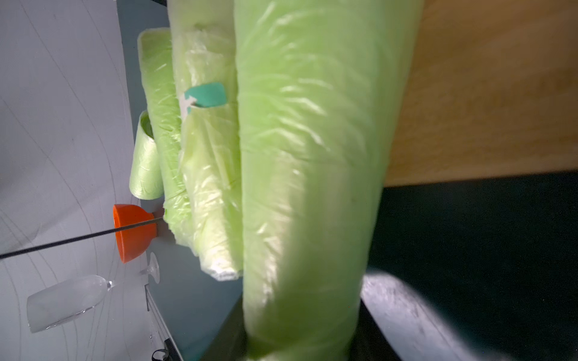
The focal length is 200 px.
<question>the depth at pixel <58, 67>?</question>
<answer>428 mm</answer>
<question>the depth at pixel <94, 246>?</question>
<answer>516 mm</answer>
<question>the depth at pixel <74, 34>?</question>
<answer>434 mm</answer>
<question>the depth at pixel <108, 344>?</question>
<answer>579 mm</answer>
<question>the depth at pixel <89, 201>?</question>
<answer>495 mm</answer>
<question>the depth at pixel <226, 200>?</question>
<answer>92 mm</answer>
